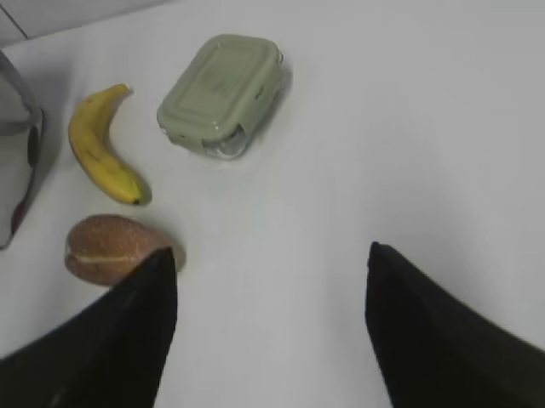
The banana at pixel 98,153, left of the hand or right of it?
left
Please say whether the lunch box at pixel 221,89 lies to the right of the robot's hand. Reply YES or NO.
NO.
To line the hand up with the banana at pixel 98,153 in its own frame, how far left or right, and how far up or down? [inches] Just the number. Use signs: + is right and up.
[-7.4, -3.4]
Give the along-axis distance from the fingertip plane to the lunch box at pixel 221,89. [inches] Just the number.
13.4
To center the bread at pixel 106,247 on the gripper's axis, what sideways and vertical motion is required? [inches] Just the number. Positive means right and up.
[-5.5, -5.0]
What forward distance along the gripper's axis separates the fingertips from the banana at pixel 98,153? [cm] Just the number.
35.1
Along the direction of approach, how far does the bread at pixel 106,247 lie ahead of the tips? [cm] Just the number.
21.8
